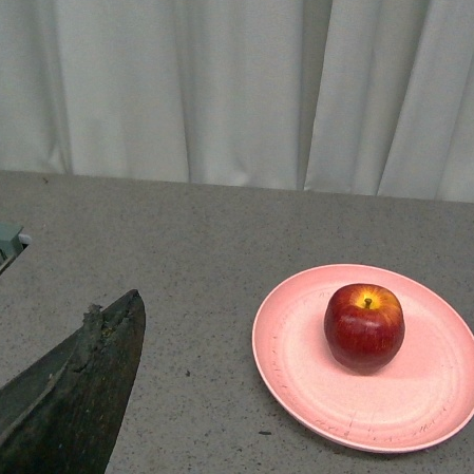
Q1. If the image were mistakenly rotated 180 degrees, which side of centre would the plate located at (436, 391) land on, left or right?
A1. Left

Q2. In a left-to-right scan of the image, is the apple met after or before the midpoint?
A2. After

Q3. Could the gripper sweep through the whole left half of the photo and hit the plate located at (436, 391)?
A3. No

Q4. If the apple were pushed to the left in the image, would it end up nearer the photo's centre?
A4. Yes

